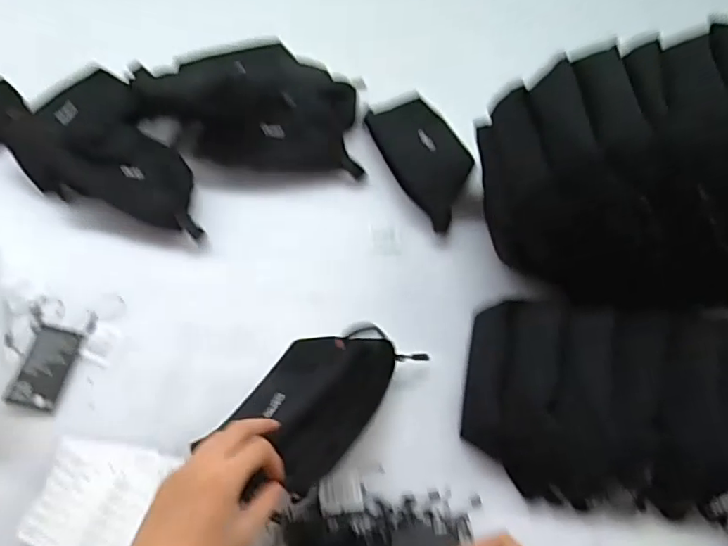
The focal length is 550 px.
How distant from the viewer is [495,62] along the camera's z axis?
82.8 centimetres

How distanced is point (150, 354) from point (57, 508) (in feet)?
0.56

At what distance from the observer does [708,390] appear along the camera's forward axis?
537 millimetres

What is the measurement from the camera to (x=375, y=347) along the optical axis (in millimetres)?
548

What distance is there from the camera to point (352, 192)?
709 millimetres

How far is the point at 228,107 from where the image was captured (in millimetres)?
686

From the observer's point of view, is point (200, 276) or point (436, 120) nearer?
point (200, 276)

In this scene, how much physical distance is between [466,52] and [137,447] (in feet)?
2.34

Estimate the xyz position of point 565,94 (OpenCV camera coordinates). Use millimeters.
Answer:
(198, -176, 544)

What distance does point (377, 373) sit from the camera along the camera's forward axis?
55.3 centimetres

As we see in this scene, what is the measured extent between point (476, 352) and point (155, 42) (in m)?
1.22

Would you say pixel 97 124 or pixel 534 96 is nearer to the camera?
pixel 534 96

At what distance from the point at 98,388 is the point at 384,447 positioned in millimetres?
310

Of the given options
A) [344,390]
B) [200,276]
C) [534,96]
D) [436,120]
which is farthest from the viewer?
[436,120]

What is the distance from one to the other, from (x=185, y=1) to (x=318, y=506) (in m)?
1.37

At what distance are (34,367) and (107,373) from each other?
0.07m

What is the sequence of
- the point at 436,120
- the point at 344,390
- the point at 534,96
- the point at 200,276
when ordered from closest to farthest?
the point at 344,390, the point at 534,96, the point at 200,276, the point at 436,120

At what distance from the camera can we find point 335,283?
0.66 metres

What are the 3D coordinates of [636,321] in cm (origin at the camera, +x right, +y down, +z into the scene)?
(27.6, 5.0, 56.1)

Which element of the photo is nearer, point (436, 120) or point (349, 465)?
point (349, 465)

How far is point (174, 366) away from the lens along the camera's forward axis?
0.61m

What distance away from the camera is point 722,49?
1.782 ft

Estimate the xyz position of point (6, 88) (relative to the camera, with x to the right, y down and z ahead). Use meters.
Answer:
(-0.473, -0.245, 0.731)
